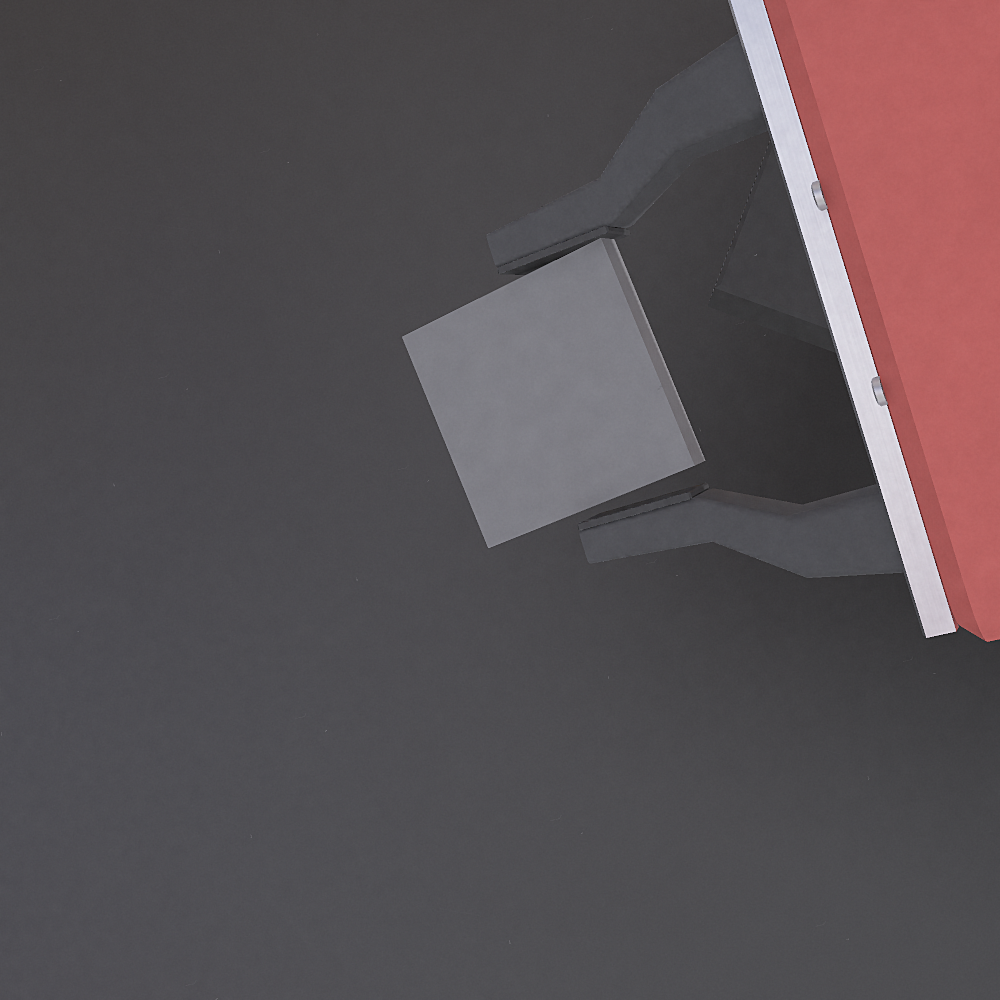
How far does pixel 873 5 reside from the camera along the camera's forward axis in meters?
0.208

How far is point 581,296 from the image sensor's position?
0.811 ft

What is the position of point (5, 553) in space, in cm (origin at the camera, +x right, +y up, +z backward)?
(-46.0, -5.0, -122.9)

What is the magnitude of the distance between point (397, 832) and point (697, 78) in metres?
1.025

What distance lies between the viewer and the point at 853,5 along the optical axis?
209mm

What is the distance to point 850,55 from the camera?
0.210 m

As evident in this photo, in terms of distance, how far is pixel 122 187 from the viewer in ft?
4.254

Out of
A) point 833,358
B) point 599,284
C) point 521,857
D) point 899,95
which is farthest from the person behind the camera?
point 833,358

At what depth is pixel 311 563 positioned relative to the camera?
4.012 ft

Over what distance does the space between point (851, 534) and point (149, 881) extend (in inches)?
41.97

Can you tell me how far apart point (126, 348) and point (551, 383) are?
42.71 inches

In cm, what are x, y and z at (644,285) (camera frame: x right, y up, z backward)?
(13.9, 20.6, -126.9)

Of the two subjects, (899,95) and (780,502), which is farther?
(780,502)

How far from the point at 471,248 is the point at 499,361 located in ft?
3.433

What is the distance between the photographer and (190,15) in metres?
1.331

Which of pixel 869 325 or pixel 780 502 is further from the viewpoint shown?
pixel 780 502

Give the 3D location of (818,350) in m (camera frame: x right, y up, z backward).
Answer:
(0.302, 0.142, -1.254)

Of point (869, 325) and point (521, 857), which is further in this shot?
point (521, 857)

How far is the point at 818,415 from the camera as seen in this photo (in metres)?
1.242

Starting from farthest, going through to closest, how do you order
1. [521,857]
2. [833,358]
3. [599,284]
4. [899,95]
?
[833,358], [521,857], [599,284], [899,95]

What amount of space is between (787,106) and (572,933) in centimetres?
103.7

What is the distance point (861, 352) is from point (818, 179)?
3.0 centimetres

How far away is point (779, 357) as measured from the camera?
4.111 feet
